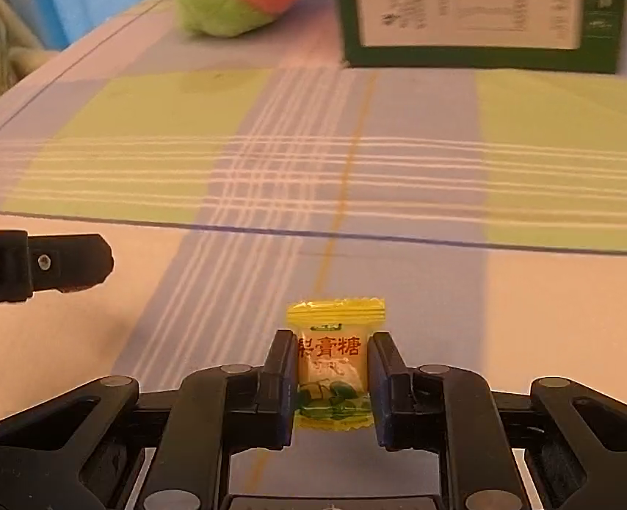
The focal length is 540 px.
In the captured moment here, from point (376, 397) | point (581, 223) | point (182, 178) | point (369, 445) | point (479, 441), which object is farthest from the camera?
point (182, 178)

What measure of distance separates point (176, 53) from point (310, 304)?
37.7 centimetres

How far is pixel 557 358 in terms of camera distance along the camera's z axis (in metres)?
0.19

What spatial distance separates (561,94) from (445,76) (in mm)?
81

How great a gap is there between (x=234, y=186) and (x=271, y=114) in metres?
0.07

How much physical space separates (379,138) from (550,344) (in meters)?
0.16

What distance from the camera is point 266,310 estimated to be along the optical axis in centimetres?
23.1

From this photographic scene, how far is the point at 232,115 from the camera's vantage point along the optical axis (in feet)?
1.15

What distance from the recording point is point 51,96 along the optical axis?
0.43 metres

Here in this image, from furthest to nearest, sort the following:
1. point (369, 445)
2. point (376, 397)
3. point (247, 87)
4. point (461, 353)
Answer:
point (247, 87), point (461, 353), point (369, 445), point (376, 397)

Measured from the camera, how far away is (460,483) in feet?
0.21

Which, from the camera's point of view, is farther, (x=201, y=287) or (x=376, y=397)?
(x=201, y=287)

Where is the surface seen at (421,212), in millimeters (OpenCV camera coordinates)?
(51, -20, 260)

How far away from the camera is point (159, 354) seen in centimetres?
22.2

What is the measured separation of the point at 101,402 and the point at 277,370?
0.04 m

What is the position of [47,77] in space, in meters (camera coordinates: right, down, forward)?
(-0.258, -0.166, 0.468)

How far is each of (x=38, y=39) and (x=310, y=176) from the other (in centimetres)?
125.5

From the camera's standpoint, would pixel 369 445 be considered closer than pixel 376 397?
No

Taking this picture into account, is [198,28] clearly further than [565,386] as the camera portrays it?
Yes

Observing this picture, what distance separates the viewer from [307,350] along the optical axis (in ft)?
0.46

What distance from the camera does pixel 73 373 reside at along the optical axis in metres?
0.22

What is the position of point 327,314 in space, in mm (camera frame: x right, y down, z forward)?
(4, 16, 148)

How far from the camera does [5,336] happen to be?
0.782 ft
